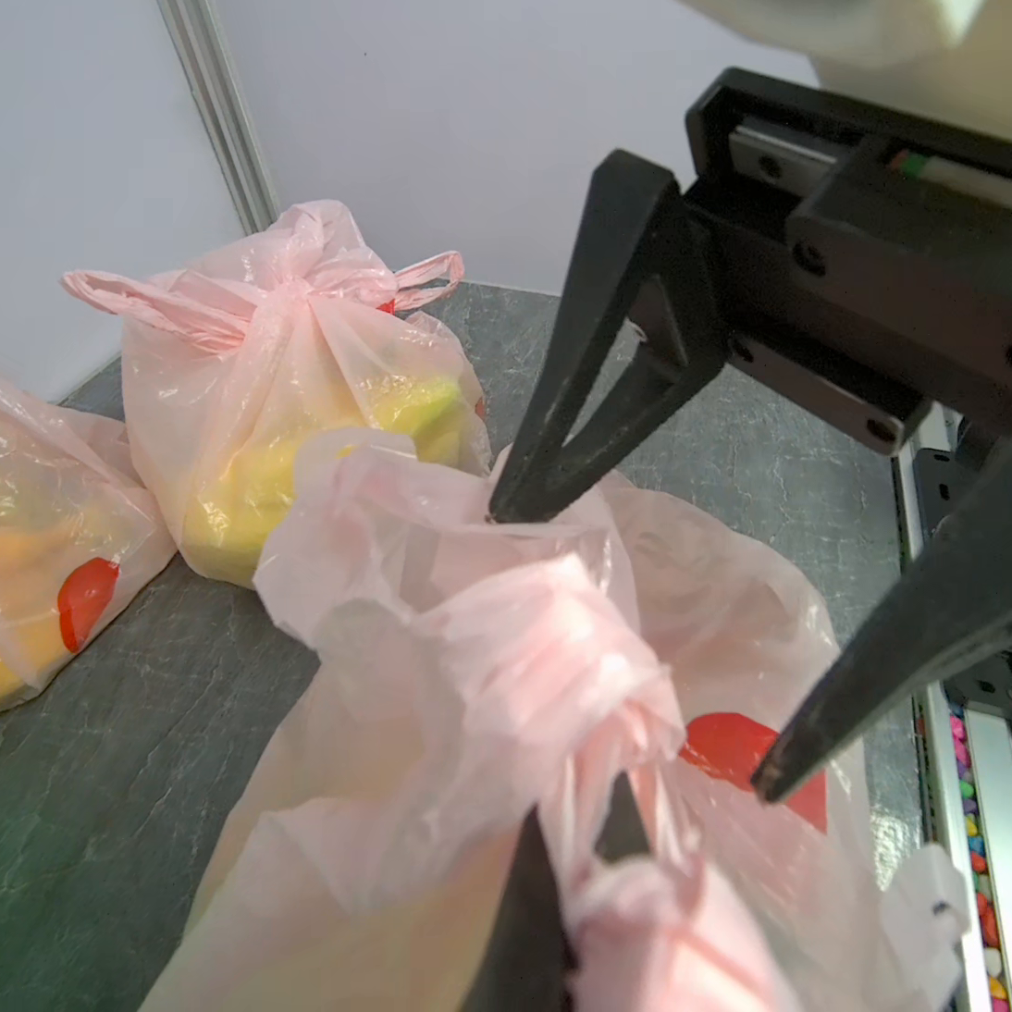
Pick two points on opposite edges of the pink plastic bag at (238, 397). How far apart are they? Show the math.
True size ≈ 20.2 cm
Edges: (132, 440), (435, 319)
Size in the image = √((435 − 132)² + (440 − 319)²) = 326 px
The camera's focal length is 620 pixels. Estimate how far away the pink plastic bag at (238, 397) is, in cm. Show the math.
Distance from the camera = focal length × true size ÷ size in the image = 620 × 20.2 ÷ 326 = 38.4 cm
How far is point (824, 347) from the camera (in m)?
0.135
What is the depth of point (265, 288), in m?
0.377
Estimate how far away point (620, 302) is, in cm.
12.5
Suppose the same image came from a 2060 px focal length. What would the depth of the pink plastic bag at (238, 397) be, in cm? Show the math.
Distance from the camera = focal length × true size ÷ size in the image = 2060 × 20.2 ÷ 326 = 127.6 cm
